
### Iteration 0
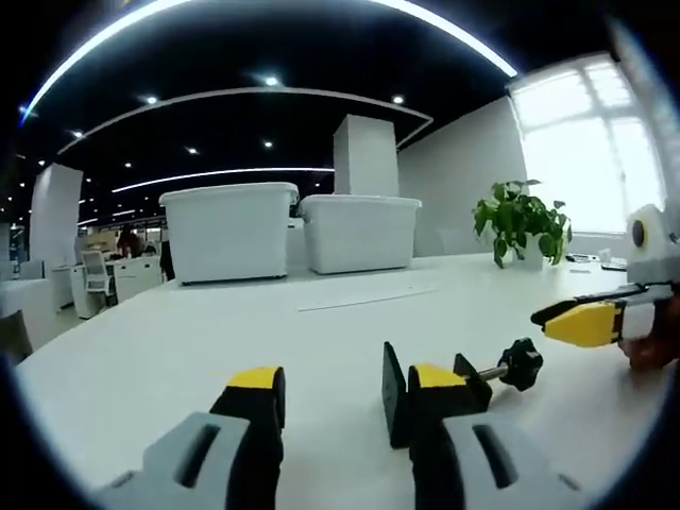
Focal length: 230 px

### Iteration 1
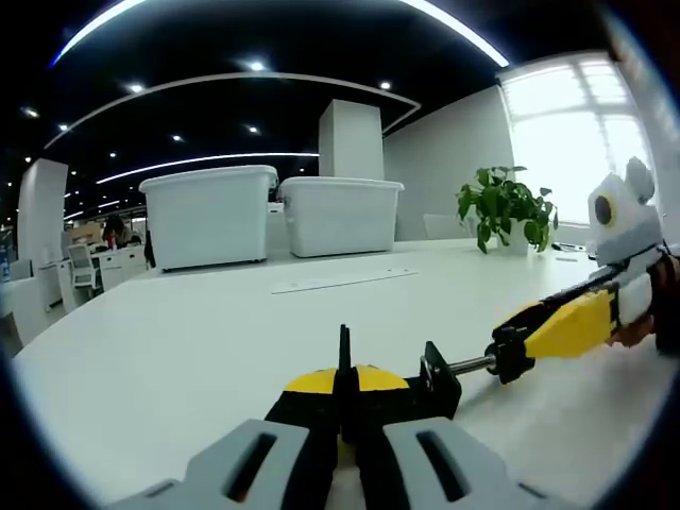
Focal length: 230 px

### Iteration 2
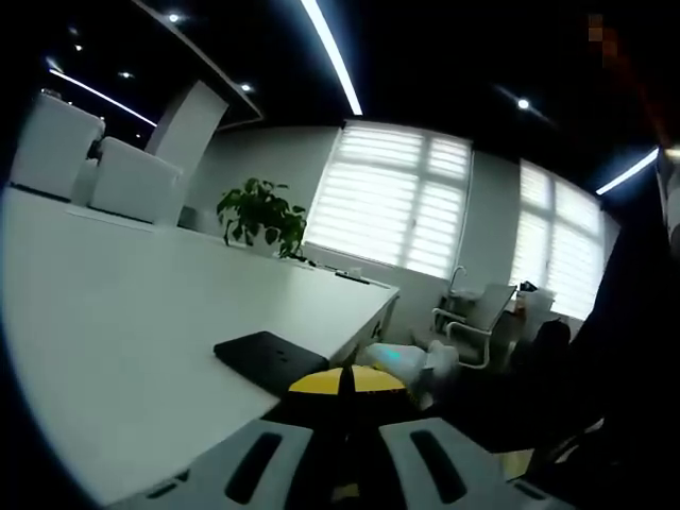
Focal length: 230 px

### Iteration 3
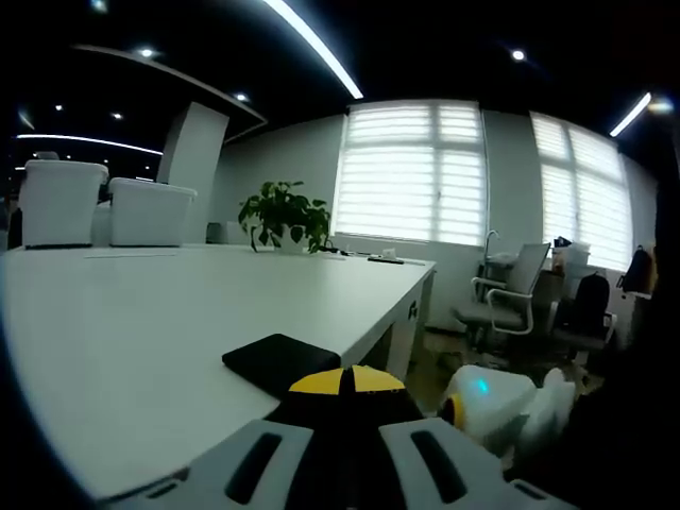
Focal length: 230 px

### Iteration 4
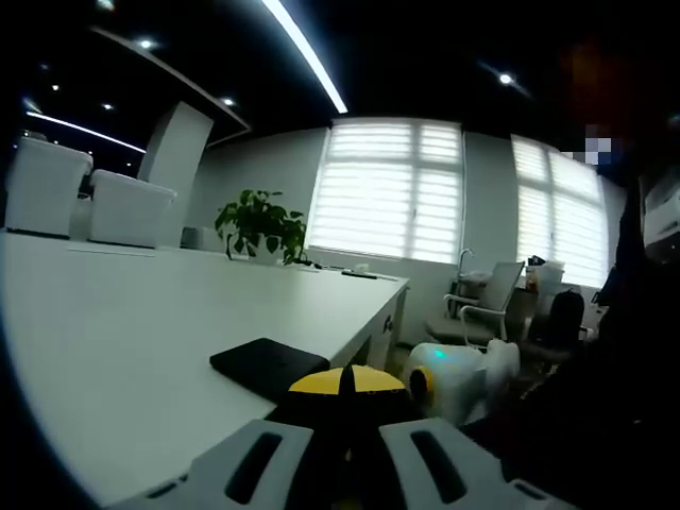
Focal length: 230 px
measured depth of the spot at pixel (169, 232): 86.9 inches
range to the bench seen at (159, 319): 4.8 inches
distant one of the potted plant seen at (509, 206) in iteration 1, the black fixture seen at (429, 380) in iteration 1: the potted plant
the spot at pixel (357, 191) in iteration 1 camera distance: 26.3 inches
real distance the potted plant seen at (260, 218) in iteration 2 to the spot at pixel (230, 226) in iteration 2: 6.1 inches
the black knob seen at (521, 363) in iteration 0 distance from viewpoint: 3.8 inches
